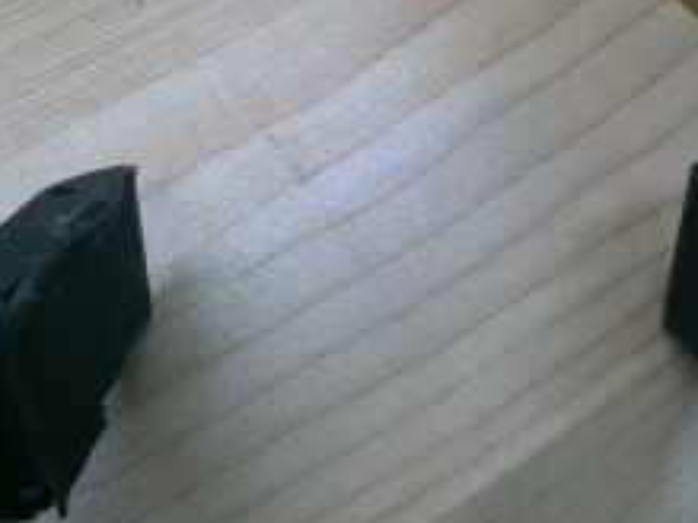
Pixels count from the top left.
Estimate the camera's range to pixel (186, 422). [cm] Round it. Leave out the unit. 10
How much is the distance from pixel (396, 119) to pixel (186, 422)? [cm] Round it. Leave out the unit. 6
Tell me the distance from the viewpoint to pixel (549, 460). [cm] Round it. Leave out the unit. 9
